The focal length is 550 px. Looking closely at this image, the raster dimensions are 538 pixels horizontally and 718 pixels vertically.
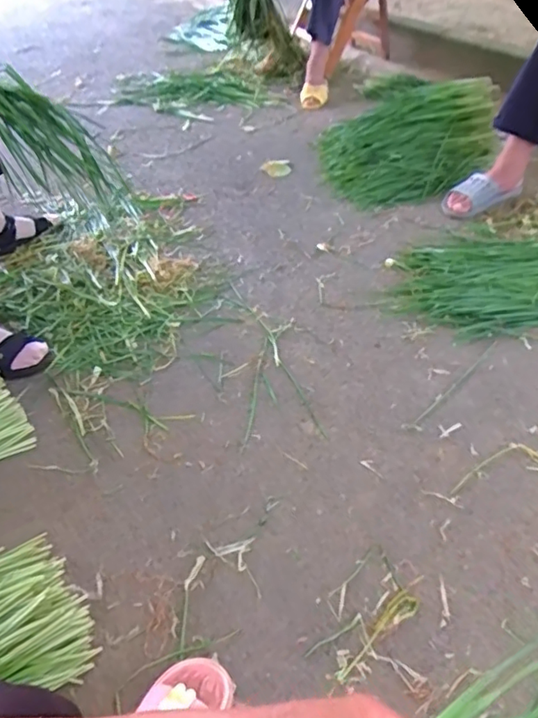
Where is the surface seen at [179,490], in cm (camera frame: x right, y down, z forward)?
(-14.3, 21.1, 88.5)

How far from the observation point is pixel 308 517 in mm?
839

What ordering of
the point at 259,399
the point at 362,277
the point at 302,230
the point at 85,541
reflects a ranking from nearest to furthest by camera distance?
the point at 85,541, the point at 259,399, the point at 362,277, the point at 302,230

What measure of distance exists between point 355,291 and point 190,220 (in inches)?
21.11

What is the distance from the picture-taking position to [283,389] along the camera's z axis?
103.3 centimetres

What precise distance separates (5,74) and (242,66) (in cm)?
164.4

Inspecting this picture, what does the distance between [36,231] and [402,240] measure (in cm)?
93.7

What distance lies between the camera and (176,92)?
7.377ft

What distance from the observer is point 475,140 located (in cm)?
160.0

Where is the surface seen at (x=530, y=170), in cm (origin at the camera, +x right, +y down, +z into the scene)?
(74.3, -53.7, 157.4)

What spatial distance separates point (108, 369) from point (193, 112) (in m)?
1.423

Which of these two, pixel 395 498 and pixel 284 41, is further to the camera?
pixel 284 41

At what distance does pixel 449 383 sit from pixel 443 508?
0.264 meters

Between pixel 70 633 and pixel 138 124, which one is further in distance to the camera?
pixel 138 124

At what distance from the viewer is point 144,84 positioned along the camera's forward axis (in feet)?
8.098

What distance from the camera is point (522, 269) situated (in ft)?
3.924

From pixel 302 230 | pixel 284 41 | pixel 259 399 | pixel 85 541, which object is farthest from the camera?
pixel 284 41

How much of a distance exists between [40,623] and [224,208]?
1.143 meters

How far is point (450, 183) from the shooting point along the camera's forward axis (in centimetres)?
155.2

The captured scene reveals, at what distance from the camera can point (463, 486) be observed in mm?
866

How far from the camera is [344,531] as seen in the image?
819 millimetres

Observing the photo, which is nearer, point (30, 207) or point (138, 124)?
point (30, 207)

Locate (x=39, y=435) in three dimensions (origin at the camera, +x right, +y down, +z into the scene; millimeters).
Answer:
(-416, 139, 1000)
